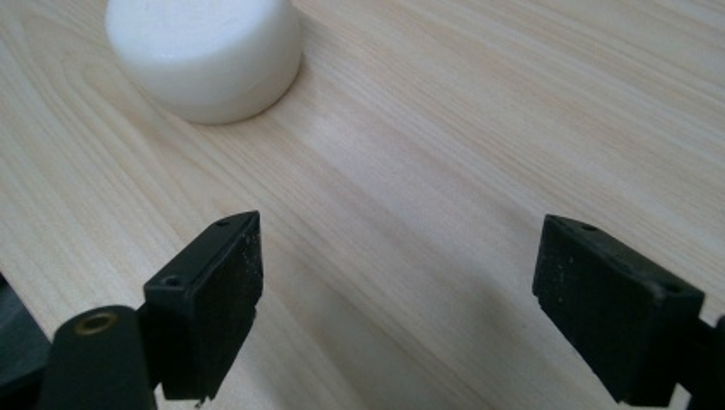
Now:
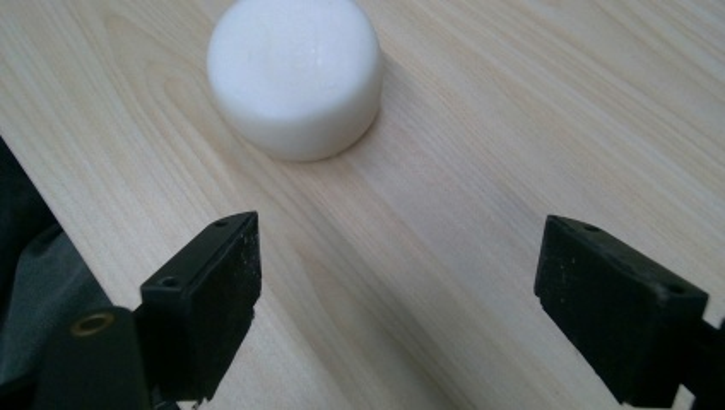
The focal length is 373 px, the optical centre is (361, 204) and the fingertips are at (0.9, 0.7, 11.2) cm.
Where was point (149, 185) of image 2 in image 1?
[64, 168]
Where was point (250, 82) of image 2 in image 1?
[147, 29]
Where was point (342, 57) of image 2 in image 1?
out of view
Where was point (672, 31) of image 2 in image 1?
out of view
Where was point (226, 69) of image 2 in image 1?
[122, 20]
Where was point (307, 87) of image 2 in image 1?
[206, 25]
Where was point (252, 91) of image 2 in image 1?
[149, 37]
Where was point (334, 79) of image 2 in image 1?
[234, 14]
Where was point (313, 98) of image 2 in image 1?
[213, 34]
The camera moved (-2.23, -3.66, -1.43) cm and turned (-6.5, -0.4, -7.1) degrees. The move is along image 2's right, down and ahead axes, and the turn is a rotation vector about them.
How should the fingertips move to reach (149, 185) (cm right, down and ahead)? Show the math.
In image 1: (64, 168)
Lens distortion: small
Without the rotation = (64, 168) rotated by (6.5, 0.4, 7.1) degrees = (71, 88)
Disparity in y = 88 - 185 = -97 px
Pixels from centre = 88 - 204 = -116 px
Depth = (focal length * move down - pixels from centre * move ahead) / disparity = (373 * (-3.66) - (-116) * (-1.43)) / (-97) = (-1365.18 - 165.88) / (-97) = -1531.06 / (-97) = 15.8 cm
Right of the camera = (x - centre x) * depth / focal length = (149 - 361) * 15.8 / 373 = -9.0 cm
Down from the camera = (y - centre y) * depth / focal length = (185 - 204) * 15.8 / 373 = -0.8 cm
From the fingertips = (right, down, depth) - fingertips = (-9.0, -0.8, 15.8) - (0.9, 0.7, 11.2) = (-9.9, -1.5, 4.6) cm
Between the fingers? no
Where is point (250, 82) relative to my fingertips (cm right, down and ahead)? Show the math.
In image 1: (147, 29)
Lens distortion: small
Without the rotation = (147, 29) rotated by (6.5, 0.4, 7.1) degrees = (164, -52)
Disparity in y = -52 - 82 = -134 px
Pixels from centre = -52 - 204 = -256 px
Depth = (focal length * move down - pixels from centre * move ahead) / disparity = (373 * (-3.66) - (-256) * (-1.43)) / (-134) = (-1365.18 - 366.08) / (-134) = -1731.26 / (-134) = 12.9 cm
Right of the camera = (x - centre x) * depth / focal length = (250 - 361) * 12.9 / 373 = -3.8 cm
Down from the camera = (y - centre y) * depth / focal length = (82 - 204) * 12.9 / 373 = -4.2 cm
From the fingertips = (right, down, depth) - fingertips = (-3.8, -4.2, 12.9) - (0.9, 0.7, 11.2) = (-4.7, -4.9, 1.7) cm
Between the fingers? no
